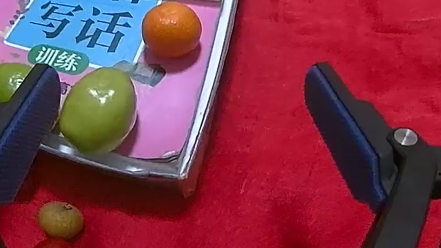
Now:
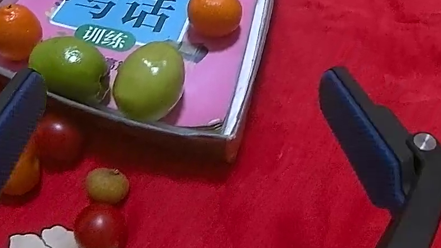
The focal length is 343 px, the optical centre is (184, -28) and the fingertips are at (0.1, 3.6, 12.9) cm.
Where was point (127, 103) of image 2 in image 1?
[74, 135]
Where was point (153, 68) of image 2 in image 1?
[100, 98]
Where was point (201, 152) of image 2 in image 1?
[156, 188]
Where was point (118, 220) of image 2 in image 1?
out of view
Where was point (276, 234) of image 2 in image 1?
out of view
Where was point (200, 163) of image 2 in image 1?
[156, 198]
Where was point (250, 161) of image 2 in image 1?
[211, 193]
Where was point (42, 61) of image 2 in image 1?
out of view
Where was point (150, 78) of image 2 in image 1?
[97, 109]
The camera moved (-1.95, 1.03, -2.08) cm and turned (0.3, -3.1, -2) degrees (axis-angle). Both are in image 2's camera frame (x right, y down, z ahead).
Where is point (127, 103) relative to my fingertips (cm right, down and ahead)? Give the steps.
In image 1: (74, 135)
Lens distortion: too large to triangulate
Depth ≈ 17.9 cm
Right of the camera ≈ -3.2 cm
Down from the camera ≈ 7.3 cm
Offset = (right, down, depth) - fingertips = (-3.2, 7.3, 17.9) - (0.1, 3.6, 12.9) = (-3.3, 3.7, 5.0) cm
Between the fingers? no
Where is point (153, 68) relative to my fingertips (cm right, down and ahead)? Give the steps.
In image 1: (100, 98)
Lens distortion: too large to triangulate
Depth ≈ 18.8 cm
Right of the camera ≈ -1.8 cm
Down from the camera ≈ 5.4 cm
Offset = (right, down, depth) - fingertips = (-1.8, 5.4, 18.8) - (0.1, 3.6, 12.9) = (-1.9, 1.8, 5.9) cm
Between the fingers? no
